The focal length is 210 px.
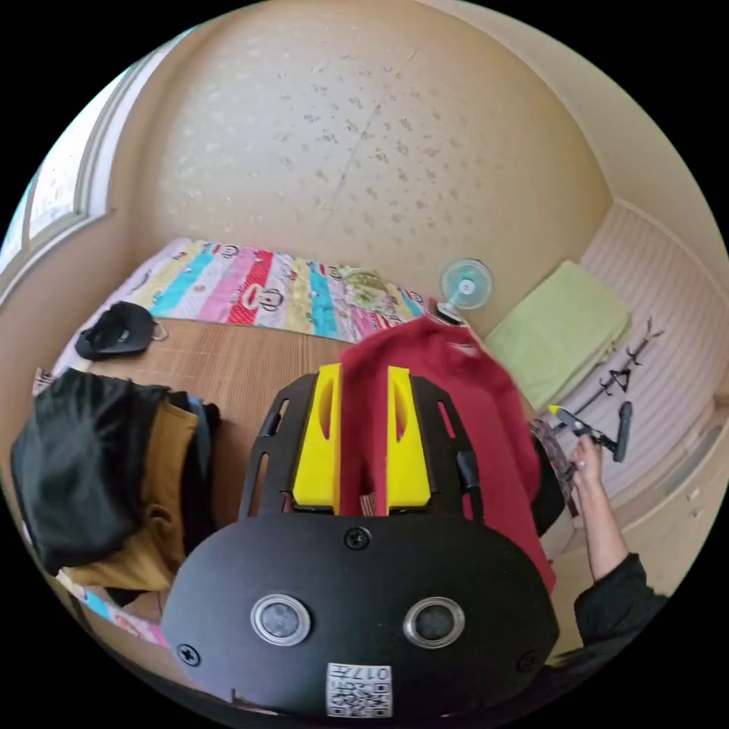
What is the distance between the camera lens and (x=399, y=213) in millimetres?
1087

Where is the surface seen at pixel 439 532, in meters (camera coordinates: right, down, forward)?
(0.019, 0.043, 0.046)

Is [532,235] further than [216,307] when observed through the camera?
Yes

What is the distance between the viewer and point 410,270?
54.13 inches

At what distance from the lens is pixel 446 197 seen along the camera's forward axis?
102.6 cm

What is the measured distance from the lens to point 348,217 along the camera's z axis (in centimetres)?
105.7

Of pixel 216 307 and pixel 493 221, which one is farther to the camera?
pixel 493 221

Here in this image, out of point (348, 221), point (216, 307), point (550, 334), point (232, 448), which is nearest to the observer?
point (232, 448)

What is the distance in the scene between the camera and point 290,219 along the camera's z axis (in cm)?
97.3

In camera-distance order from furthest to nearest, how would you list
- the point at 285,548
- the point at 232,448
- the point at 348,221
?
the point at 348,221 > the point at 232,448 > the point at 285,548

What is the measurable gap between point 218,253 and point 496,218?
1.78m

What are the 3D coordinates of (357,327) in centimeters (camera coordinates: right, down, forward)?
(-5.0, -19.0, 92.0)

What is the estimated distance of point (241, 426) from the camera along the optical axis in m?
0.43

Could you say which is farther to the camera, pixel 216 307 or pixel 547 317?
pixel 547 317

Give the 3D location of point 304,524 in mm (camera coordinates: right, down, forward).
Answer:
(-17, 41, 48)

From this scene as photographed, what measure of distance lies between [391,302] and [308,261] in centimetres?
55.8

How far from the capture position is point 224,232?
896 millimetres

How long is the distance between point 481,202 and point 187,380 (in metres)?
1.78

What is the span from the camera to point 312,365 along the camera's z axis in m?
0.66

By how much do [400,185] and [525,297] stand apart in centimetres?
154.4

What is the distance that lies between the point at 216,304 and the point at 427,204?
127.6 cm

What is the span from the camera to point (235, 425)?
16.68 inches

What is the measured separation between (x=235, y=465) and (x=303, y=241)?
1198 millimetres
